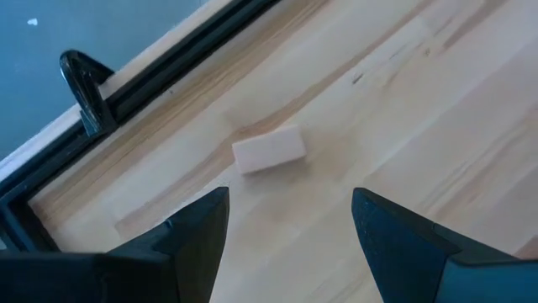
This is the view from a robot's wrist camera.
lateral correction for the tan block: 1.2 centimetres left.
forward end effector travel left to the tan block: 13.0 centimetres.
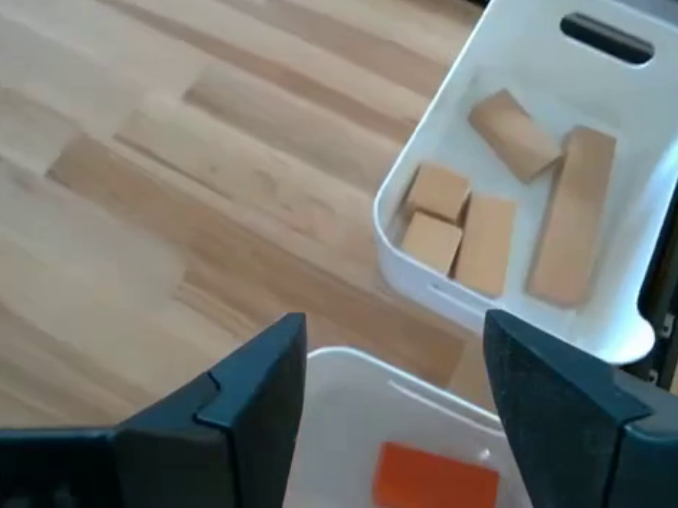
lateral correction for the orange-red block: 3.4 centimetres right.
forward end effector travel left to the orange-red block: 9.4 centimetres.
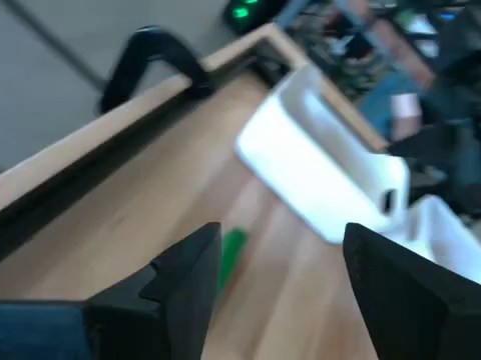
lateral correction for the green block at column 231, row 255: 3.3 centimetres left.
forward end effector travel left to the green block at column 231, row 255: 13.5 centimetres.
